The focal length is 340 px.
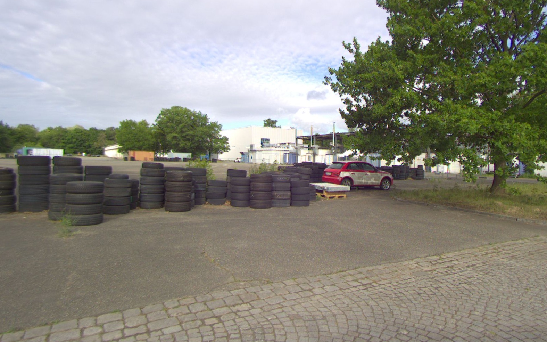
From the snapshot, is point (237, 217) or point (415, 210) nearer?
point (237, 217)

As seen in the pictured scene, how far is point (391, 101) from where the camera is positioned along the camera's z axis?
1080 cm

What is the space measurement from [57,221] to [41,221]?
1.22 ft

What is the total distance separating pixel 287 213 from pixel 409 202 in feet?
17.1

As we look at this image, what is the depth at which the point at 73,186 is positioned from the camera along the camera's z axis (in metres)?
6.88

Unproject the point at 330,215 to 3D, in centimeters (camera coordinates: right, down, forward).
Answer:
(144, 109, 862)

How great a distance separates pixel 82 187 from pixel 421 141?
1030cm

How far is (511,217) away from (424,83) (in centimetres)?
544

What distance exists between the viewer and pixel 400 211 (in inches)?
374

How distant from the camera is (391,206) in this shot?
10595 millimetres

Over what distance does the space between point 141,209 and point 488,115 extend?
9553 millimetres

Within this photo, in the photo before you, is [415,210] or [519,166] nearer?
[519,166]

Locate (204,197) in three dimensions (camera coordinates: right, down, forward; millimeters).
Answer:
(-2171, 810, 10864)

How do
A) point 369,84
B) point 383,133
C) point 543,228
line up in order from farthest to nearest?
point 383,133
point 369,84
point 543,228

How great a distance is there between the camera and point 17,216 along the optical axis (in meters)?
7.48

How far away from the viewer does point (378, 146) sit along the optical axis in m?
13.0

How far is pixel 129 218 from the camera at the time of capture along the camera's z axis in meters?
7.55

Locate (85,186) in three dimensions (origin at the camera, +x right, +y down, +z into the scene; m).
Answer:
(-3.69, 0.28, 6.90)

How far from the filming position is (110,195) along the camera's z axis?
27.6 feet

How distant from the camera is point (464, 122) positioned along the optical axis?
28.1ft

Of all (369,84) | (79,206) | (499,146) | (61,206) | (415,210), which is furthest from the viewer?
(369,84)

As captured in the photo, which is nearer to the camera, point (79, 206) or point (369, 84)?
point (79, 206)

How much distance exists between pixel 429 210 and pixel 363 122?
18.5 ft
